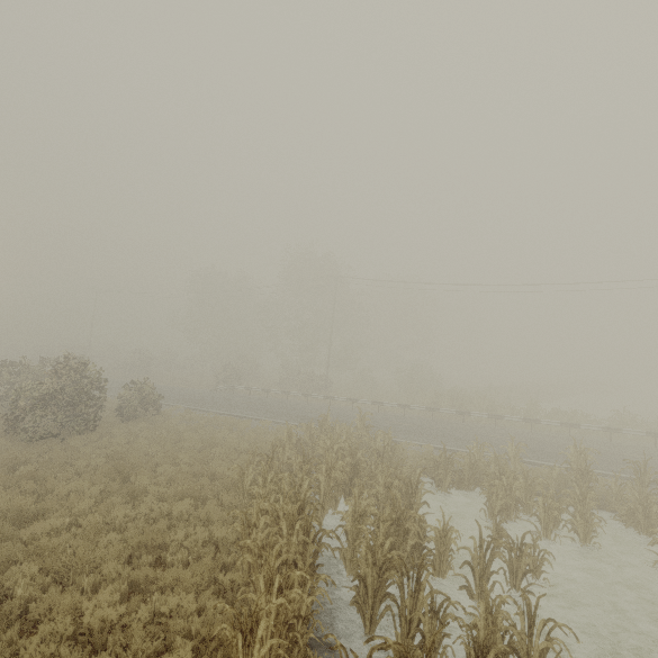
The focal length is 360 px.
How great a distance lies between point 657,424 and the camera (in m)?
24.6

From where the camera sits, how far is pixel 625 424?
929 inches

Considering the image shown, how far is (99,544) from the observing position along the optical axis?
7.91 meters

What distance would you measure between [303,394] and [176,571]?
23117 millimetres

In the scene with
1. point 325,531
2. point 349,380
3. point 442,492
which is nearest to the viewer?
point 325,531

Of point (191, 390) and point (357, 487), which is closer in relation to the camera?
point (357, 487)

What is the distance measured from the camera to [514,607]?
7.91 m

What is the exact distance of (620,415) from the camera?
23.9 metres

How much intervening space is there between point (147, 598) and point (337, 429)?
10.5 metres

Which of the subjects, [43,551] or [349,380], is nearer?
[43,551]

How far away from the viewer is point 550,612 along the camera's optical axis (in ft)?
26.4

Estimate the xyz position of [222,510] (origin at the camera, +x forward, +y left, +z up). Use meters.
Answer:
(10.18, 3.02, -5.10)

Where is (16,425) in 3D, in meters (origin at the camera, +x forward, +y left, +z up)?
(15.98, 14.12, -4.38)

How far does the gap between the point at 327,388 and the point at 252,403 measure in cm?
1299

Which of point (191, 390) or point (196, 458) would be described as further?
point (191, 390)

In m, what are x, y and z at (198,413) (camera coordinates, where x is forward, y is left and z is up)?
(23.91, 8.73, -5.65)

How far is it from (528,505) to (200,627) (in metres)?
10.3

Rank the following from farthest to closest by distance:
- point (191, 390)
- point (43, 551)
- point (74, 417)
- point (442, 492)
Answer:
point (191, 390) > point (74, 417) > point (442, 492) > point (43, 551)

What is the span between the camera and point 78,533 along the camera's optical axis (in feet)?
26.2

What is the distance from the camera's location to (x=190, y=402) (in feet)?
88.0
